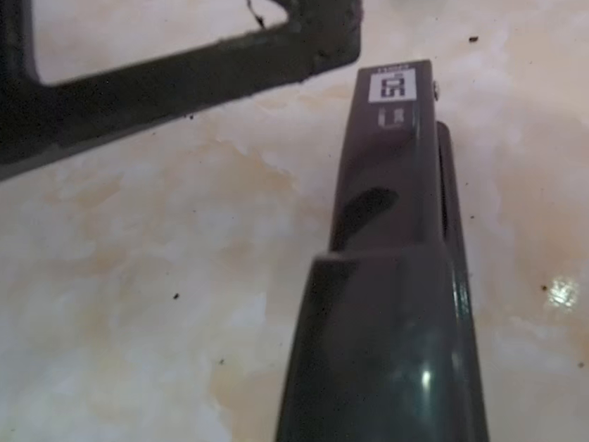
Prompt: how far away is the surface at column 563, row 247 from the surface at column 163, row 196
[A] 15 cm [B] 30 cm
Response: A

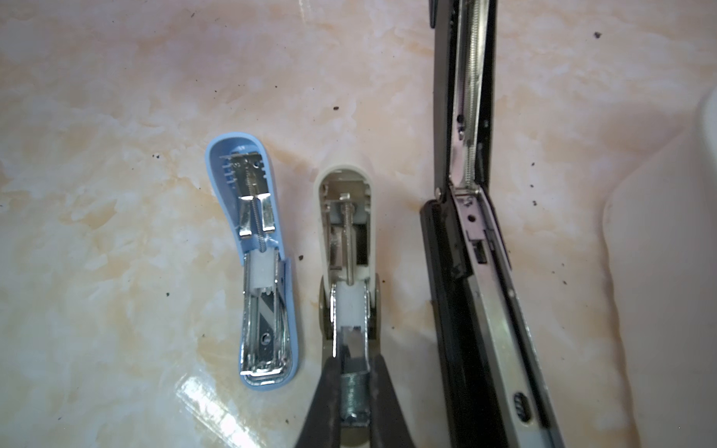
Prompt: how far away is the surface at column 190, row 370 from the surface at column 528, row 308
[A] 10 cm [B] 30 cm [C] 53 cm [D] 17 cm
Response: D

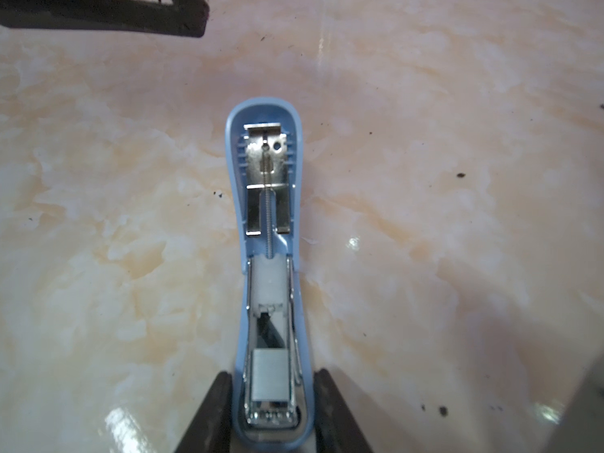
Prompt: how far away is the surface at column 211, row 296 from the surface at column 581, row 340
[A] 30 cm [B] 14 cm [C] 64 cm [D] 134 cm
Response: B

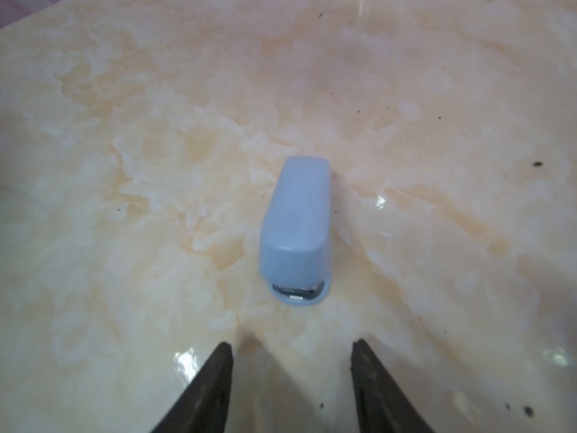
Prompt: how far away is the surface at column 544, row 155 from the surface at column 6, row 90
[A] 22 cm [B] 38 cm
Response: B

